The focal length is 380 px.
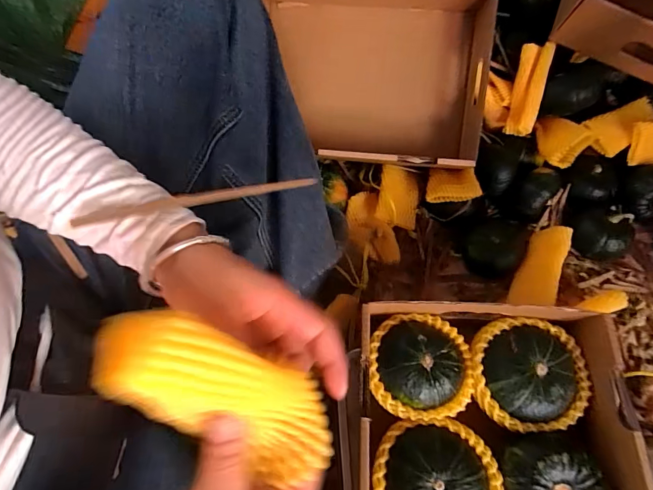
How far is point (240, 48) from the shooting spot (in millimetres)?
349

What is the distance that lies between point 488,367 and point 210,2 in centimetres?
43.9

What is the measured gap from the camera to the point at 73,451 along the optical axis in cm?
29.4

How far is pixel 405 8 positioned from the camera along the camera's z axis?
1.964ft

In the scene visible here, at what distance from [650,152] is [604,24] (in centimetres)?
21.5

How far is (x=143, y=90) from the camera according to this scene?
322mm

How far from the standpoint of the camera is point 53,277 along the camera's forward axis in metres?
0.326

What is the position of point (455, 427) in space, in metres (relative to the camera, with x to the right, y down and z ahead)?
(0.133, 0.188, 0.393)

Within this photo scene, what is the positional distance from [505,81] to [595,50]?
12.4 cm

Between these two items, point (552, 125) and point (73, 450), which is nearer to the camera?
point (73, 450)

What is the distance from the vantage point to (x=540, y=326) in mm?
426

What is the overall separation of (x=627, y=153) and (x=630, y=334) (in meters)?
0.280

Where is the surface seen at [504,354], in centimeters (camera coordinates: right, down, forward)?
(19.0, 11.7, 40.6)

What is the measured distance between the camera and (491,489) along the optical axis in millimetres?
368

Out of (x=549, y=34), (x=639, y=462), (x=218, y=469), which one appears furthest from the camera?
(x=549, y=34)

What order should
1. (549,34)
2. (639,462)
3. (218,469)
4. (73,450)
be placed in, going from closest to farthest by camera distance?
(218,469)
(73,450)
(639,462)
(549,34)

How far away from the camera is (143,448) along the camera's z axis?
0.324 m

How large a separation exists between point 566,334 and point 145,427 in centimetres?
43.5

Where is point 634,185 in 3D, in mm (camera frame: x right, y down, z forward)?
(481, -93, 595)

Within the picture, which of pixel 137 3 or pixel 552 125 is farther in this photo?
pixel 552 125

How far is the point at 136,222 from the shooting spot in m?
0.252

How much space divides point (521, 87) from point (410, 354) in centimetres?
45.8

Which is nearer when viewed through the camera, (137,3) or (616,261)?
(137,3)
